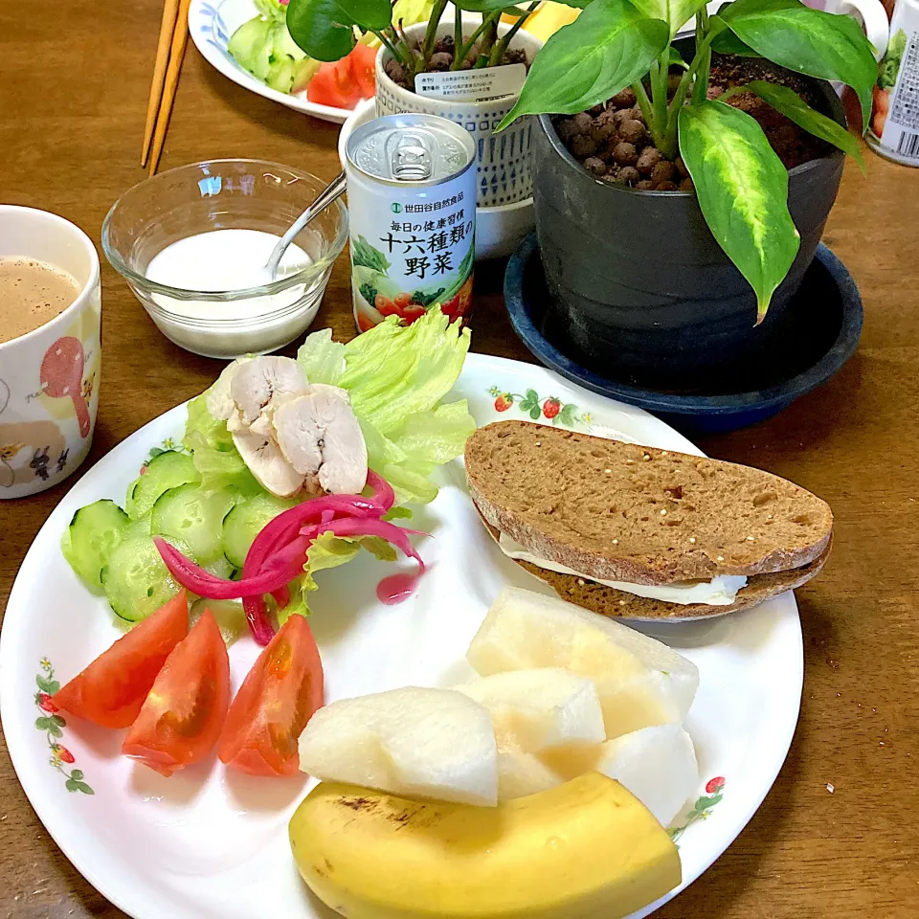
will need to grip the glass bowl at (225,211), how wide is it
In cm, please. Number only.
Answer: 10.8
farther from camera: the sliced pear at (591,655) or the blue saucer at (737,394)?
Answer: blue saucer
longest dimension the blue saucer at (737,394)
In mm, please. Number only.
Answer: 144
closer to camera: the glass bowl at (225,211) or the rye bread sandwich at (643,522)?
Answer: rye bread sandwich
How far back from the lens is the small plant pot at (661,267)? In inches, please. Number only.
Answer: 22.5
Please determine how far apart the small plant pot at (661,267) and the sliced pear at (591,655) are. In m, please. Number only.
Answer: 0.167
